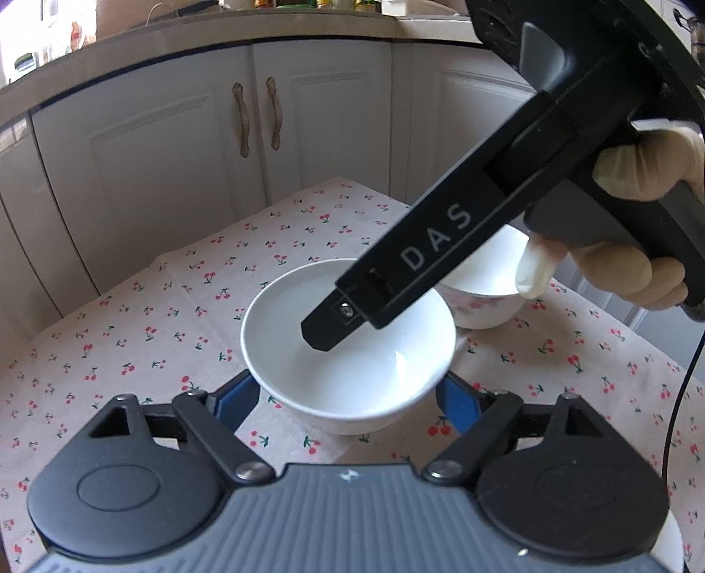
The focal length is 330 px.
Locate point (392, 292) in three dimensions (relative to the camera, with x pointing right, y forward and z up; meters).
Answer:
(0.012, 0.087, 0.001)

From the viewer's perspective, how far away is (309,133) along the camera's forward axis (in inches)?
24.01

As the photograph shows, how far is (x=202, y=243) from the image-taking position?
35.0cm

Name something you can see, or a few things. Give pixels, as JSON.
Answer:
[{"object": "plain white bowl", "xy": [347, 347]}]

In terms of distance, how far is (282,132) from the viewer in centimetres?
56.5

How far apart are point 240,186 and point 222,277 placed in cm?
33.9

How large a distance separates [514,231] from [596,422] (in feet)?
0.714

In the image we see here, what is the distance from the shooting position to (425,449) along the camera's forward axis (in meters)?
0.179

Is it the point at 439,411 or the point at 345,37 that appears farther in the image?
the point at 345,37

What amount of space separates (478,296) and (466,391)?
0.326 ft

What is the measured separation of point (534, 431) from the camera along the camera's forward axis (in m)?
0.085

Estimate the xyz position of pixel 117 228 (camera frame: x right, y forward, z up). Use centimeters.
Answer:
(-38.0, 43.2, 11.3)

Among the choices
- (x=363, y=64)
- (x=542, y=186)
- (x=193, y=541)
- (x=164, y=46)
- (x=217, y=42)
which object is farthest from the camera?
(x=363, y=64)

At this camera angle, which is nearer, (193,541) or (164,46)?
(193,541)

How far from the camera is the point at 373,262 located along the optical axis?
0.086 m

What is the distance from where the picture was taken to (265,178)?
59.9cm

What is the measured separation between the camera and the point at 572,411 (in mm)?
79
